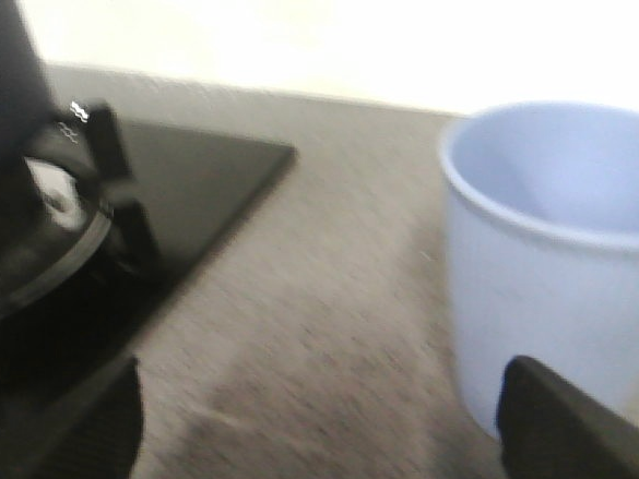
<question>Distance and direction, both horizontal and vertical, from the gripper's aim to the cup at (560,217)? Measure in cm. Roughly is fine.</question>
<answer>right by 8 cm; up by 1 cm</answer>
<question>6.3 cm forward along the gripper axis — would that still leave it short of the cup at (560,217)?</question>
<answer>yes</answer>
